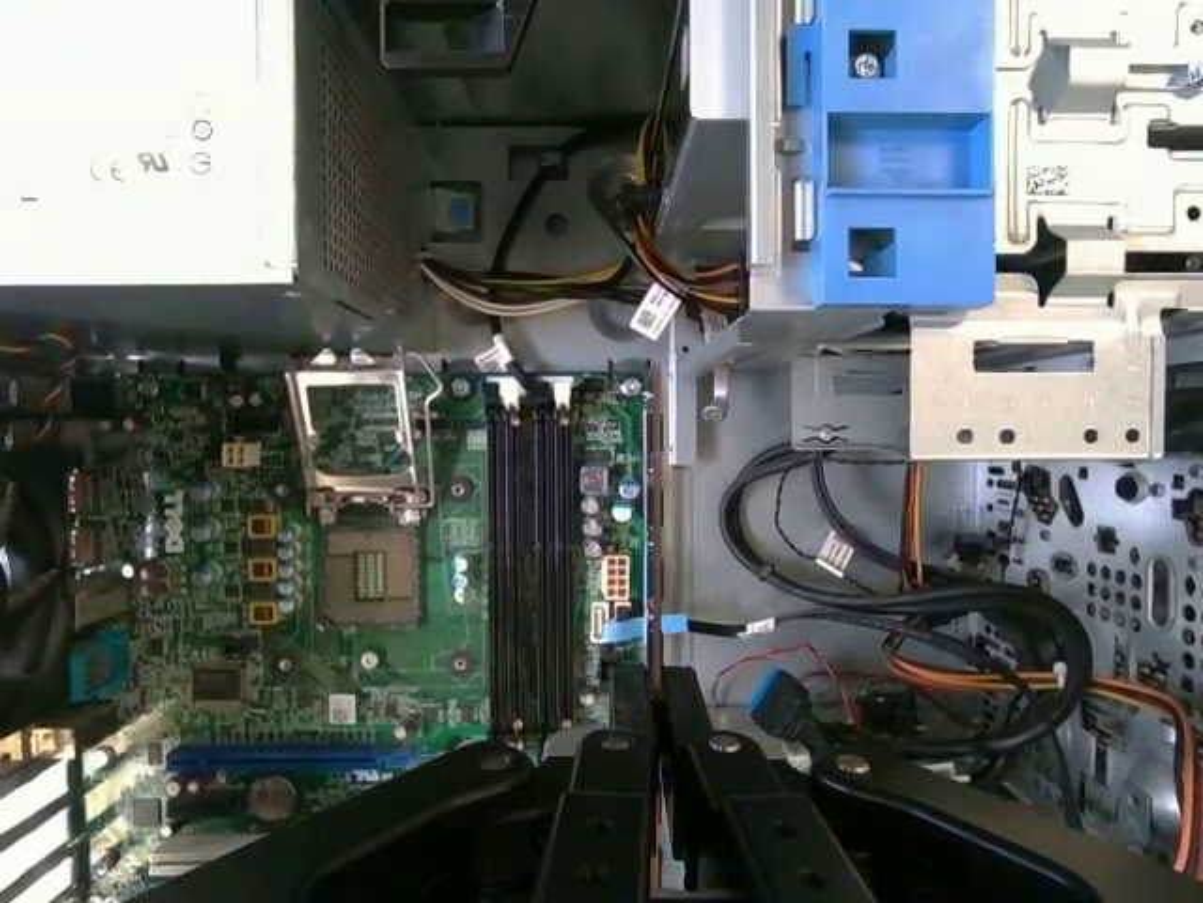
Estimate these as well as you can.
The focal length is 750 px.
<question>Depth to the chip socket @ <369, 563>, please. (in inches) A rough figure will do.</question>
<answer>about 12 in</answer>
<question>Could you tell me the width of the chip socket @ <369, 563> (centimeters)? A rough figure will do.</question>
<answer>about 4 cm</answer>
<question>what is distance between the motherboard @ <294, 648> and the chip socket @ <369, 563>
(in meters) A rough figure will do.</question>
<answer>about 0.05 m</answer>
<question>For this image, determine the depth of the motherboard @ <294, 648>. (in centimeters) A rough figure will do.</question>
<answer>about 32 cm</answer>
